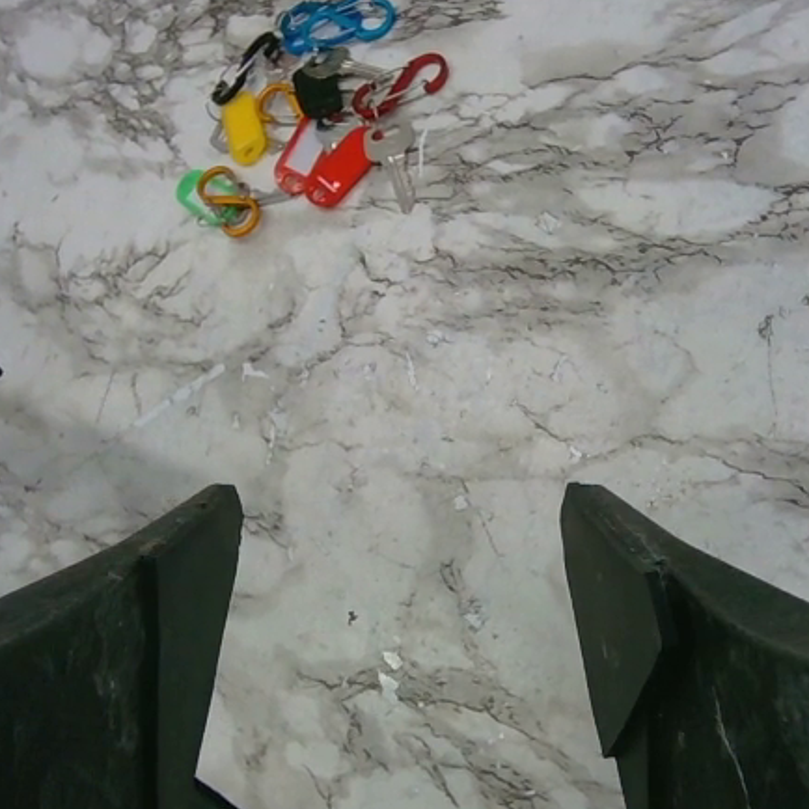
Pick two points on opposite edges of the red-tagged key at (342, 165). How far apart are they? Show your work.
True size ≈ 3.8 cm
Edge pixels: (310, 201), (362, 144)
Apparent size = √((362 − 310)² + (201 − 144)²) = 77 px
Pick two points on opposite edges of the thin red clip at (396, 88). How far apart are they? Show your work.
True size ≈ 5.0 cm
Edge pixels: (354, 110), (445, 65)
Apparent size = √((445 − 354)² + (110 − 65)²) = 102 px
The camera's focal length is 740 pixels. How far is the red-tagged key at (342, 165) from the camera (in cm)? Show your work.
Distance = focal length × true size ÷ apparent size = 740 × 3.8 ÷ 77 = 36.5 cm
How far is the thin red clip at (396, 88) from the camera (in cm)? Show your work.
Distance = focal length × true size ÷ apparent size = 740 × 5.0 ÷ 102 = 36.3 cm
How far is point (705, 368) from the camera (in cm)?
26.8
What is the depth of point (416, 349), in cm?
32.2
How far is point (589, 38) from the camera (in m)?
0.325
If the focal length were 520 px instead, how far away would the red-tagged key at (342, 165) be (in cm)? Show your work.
Distance = focal length × true size ÷ apparent size = 520 × 3.8 ÷ 77 = 25.7 cm
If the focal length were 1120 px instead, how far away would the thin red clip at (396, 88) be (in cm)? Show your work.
Distance = focal length × true size ÷ apparent size = 1120 × 5.0 ÷ 102 = 54.9 cm
